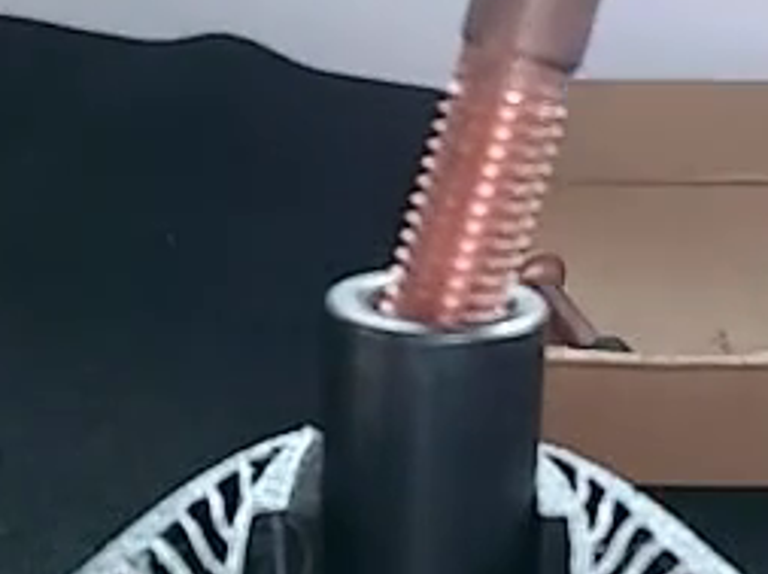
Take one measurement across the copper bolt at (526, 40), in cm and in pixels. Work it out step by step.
Real span ≈ 1.0 cm
Endpoints: (466, 23), (582, 57)
Apparent span = √((582 − 466)² + (57 − 23)²) = 121 px
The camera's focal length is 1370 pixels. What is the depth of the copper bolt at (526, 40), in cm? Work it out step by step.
Depth = focal length × real span / apparent span = 1370 × 1.0 / 121 = 11.3 cm
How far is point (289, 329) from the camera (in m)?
0.40
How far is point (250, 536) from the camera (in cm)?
11.5
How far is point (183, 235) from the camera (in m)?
0.45
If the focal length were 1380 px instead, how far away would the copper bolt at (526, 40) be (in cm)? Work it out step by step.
Depth = focal length × real span / apparent span = 1380 × 1.0 / 121 = 11.4 cm
